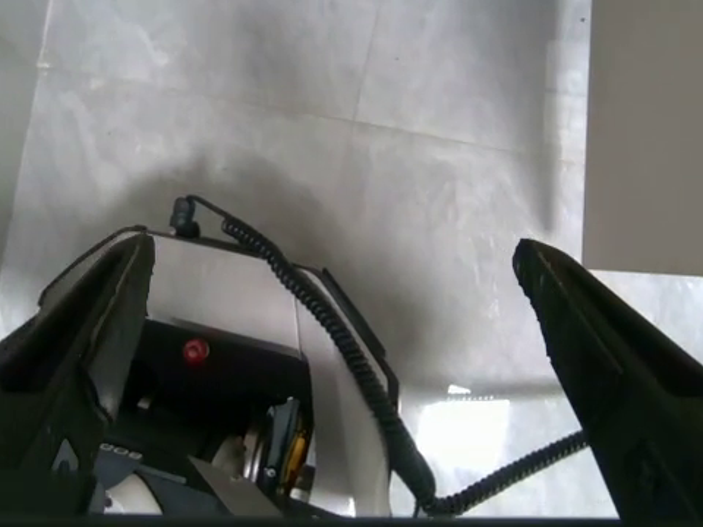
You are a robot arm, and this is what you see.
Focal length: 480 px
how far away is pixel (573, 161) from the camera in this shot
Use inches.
30.0
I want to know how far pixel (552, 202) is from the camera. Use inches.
30.0
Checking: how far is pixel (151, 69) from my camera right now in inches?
31.6
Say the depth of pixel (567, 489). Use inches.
30.0
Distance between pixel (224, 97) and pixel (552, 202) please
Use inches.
21.8
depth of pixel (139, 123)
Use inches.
31.8
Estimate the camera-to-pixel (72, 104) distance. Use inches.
32.1
